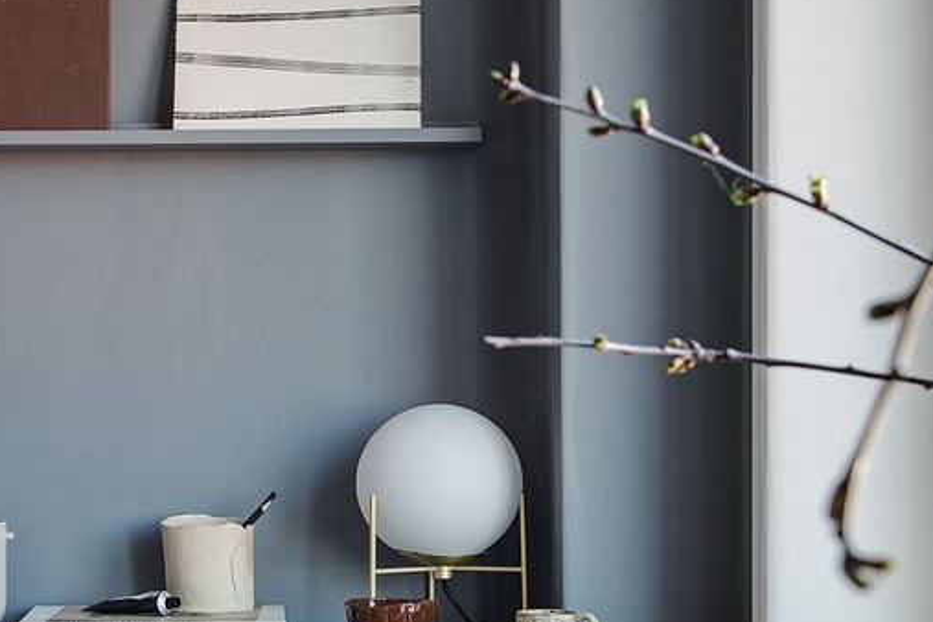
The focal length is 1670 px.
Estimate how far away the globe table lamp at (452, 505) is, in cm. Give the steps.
Endpoints: (434, 404), (434, 598)
True span ≈ 25.3 cm
Span in the image = 598 - 404 = 194 px
Depth = focal length × true span / span in the image = 1670 × 25.3 / 194 = 217.8 cm
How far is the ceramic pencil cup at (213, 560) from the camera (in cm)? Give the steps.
Endpoints: (207, 514), (207, 618)
True span ≈ 13.8 cm
Span in the image = 618 - 514 = 104 px
Depth = focal length × true span / span in the image = 1670 × 13.8 / 104 = 221.6 cm
